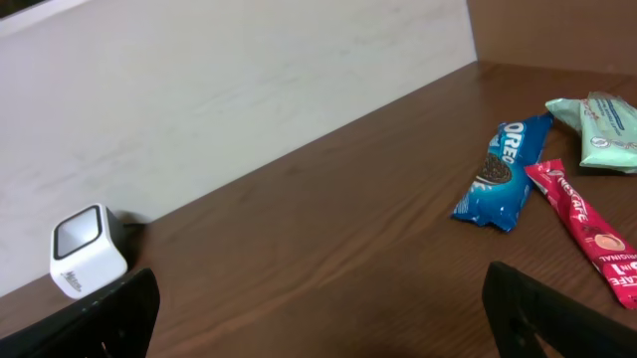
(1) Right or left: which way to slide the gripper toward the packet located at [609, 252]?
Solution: right
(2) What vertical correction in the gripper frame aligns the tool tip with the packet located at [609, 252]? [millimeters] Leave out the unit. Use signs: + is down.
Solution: 81
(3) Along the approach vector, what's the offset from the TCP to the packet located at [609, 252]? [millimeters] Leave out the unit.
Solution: 127
